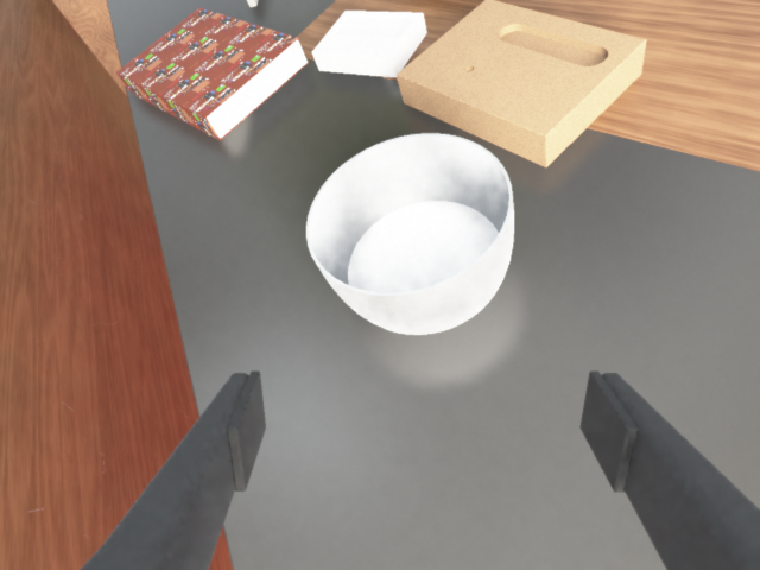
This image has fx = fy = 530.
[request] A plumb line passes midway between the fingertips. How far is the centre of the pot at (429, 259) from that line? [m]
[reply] 0.208 meters
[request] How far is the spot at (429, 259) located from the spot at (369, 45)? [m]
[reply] 0.296 meters
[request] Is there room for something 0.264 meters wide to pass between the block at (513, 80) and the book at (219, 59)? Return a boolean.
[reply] false
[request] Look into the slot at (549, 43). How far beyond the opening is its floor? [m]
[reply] 0.008 meters
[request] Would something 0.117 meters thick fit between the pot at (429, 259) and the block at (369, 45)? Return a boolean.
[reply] true
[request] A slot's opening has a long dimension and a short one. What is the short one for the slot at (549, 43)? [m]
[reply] 0.029 meters
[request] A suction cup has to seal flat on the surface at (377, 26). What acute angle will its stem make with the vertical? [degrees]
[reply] 0 deg
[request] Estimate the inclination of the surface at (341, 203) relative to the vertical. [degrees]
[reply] 4 deg
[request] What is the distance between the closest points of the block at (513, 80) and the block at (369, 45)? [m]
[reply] 0.039 meters
